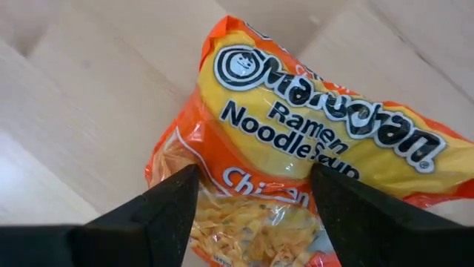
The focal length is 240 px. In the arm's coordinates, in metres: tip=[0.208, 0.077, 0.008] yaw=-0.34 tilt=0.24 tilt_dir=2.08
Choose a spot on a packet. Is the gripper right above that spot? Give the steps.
Packet: at (269, 121)
Spot straight below the gripper: (260, 174)
Error right in the image ≈ 0.003 m
Error up in the image ≈ 0.027 m
Image right, in the arm's axes = (cos(yaw), sin(yaw)) = (cos(-0.34), sin(-0.34)) = (0.943, -0.333)
Image up, in the arm's axes = (-sin(yaw), cos(yaw)) = (0.333, 0.943)
Move = error right × image right + error up × image up = 0.003 × (0.943, -0.333) + 0.027 × (0.333, 0.943) = (0.012, 0.024) m
Target = tip + move = (0.208, 0.077) + (0.012, 0.024) = (0.220, 0.101) m
Length of the move = √(0.012² + 0.024²) = 0.027 m
Lined up (within 0.02 m)? 0.027 ≥ 0.02, so no
